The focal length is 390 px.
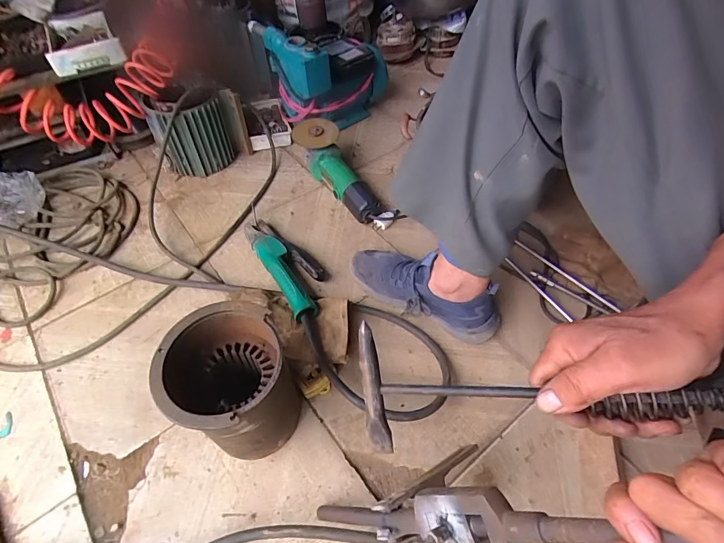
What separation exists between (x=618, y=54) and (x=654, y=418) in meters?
0.276

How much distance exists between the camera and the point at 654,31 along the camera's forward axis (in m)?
0.306

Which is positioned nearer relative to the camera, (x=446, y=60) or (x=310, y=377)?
(x=310, y=377)

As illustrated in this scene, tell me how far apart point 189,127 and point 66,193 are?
323mm

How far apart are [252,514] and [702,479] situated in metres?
0.482

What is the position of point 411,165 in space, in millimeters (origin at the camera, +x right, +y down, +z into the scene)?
(62, -134, 495)

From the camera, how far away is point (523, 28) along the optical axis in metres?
0.322

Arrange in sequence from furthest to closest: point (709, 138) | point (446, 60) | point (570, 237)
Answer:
point (446, 60), point (570, 237), point (709, 138)

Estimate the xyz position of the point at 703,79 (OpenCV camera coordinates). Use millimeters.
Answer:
(265, -149, 306)

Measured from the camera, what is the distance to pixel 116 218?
832 millimetres

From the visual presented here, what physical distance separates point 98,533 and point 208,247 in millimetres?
474

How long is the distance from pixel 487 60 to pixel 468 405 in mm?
454

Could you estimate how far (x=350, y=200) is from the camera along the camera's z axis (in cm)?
78.4

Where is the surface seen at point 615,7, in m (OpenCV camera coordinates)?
(0.195, -0.203, 0.303)

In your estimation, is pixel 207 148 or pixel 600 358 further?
pixel 207 148

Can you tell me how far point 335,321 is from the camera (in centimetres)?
63.4

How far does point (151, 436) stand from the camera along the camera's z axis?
561 millimetres

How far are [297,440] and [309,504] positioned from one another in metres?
0.081

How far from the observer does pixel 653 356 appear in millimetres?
240

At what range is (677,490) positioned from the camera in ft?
0.674

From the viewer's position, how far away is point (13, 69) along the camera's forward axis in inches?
30.38

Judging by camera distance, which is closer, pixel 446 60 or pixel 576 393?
pixel 576 393

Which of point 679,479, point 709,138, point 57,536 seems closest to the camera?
point 679,479
